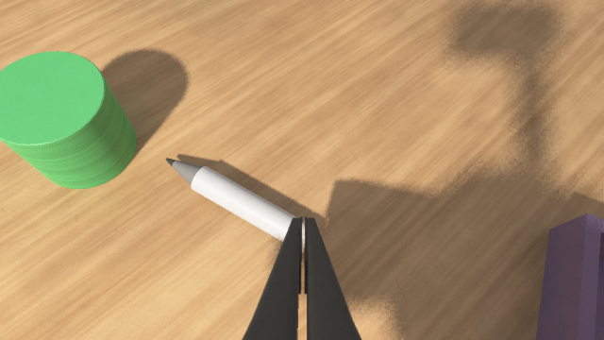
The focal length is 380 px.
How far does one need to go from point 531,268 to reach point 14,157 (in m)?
0.281

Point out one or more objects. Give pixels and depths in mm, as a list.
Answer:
- marker (237, 199): 191 mm
- cylinder (64, 119): 165 mm

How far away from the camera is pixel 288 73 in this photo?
0.245 meters

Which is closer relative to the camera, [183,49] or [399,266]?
[399,266]

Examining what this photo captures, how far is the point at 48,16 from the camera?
24.9cm

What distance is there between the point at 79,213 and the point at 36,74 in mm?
69

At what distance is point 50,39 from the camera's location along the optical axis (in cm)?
24.1

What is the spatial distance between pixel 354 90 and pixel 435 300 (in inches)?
5.17

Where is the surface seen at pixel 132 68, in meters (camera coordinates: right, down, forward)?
(-0.104, -0.062, 0.237)

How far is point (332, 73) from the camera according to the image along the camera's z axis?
0.248 m

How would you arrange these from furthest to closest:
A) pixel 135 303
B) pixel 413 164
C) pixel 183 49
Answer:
pixel 183 49 > pixel 413 164 > pixel 135 303

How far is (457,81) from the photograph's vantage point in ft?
0.833

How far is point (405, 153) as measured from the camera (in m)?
0.227

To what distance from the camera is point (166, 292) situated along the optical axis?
7.19 inches

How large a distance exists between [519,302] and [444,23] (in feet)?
0.628

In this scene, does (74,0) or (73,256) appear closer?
(73,256)

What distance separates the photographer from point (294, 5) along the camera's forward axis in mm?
272

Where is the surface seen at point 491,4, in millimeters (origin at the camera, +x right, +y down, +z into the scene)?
(143, -125, 290)
